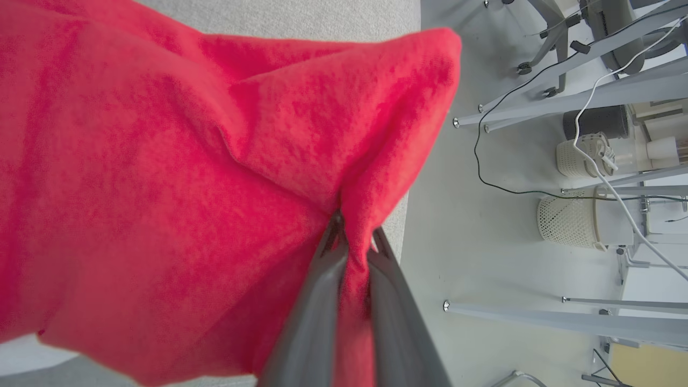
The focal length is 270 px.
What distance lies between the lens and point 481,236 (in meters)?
1.095

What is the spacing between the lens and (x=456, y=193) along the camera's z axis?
1.002 meters

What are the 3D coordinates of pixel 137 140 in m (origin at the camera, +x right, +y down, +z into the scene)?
(-0.071, -0.018, 0.089)

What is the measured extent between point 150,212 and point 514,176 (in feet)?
4.881

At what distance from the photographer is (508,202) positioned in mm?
1244

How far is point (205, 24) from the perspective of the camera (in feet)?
0.511

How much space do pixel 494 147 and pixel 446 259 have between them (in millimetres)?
577

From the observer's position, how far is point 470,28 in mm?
1214

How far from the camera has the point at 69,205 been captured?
8.5 centimetres

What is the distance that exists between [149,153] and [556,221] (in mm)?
1679

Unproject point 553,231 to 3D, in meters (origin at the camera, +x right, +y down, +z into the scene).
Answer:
(1.075, 0.199, 1.316)

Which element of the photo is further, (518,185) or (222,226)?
(518,185)

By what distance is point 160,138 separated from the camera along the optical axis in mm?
90

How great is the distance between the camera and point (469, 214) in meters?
1.055

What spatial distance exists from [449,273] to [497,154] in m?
0.608

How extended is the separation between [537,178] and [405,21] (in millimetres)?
1471

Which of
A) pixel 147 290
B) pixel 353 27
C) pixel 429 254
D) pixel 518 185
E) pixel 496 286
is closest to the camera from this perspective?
pixel 147 290

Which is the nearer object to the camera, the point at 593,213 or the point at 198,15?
the point at 198,15

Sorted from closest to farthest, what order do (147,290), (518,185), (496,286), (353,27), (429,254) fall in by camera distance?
1. (147,290)
2. (353,27)
3. (429,254)
4. (496,286)
5. (518,185)

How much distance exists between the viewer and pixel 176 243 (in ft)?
0.287

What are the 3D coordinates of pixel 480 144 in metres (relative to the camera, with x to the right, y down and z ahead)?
(0.580, -0.200, 1.103)

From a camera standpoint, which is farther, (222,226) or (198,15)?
(198,15)

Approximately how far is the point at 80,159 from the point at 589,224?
1658mm
